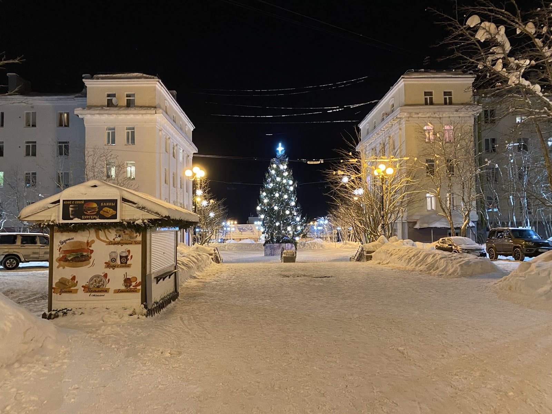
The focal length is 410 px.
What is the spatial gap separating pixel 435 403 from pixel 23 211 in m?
8.03

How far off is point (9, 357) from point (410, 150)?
39685 mm

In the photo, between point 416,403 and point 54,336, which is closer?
point 416,403

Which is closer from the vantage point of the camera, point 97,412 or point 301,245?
point 97,412

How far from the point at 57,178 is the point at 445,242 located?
3611cm

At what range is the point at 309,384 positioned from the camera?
5.12 m

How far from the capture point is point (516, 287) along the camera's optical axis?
10602 millimetres

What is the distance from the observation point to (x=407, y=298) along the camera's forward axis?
35.2ft

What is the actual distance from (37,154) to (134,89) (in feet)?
41.8

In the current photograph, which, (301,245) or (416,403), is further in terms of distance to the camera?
(301,245)

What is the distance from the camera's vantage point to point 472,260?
1512cm

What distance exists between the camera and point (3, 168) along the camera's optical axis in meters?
42.0

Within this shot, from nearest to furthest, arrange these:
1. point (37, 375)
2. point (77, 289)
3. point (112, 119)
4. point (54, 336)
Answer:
point (37, 375), point (54, 336), point (77, 289), point (112, 119)

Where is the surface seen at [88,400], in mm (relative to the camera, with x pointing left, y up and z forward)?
(2103, -2173, 4617)

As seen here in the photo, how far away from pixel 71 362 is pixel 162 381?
5.07ft

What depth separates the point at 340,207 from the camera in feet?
137

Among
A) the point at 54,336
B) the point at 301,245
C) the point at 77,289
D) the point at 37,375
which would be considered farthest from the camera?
the point at 301,245

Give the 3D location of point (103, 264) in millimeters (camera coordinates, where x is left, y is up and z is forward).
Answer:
(3543, -1186, 8430)

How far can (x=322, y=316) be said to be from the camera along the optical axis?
8773 mm

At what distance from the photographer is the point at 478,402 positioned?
461cm

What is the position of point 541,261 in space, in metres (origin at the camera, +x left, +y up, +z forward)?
(-7.29, -1.50, 11.29)

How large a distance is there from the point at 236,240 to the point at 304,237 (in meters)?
17.5

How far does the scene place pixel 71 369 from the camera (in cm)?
550
